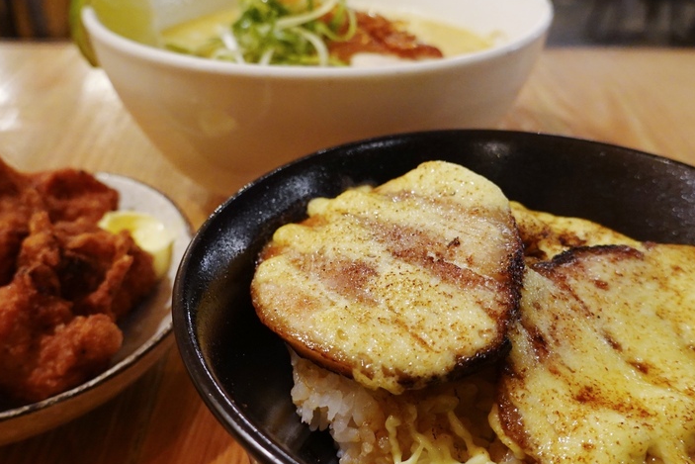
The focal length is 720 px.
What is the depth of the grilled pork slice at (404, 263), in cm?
19.9
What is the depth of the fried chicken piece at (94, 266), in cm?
26.6
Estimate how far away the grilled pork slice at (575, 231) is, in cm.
23.7
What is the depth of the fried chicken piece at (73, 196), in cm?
30.7
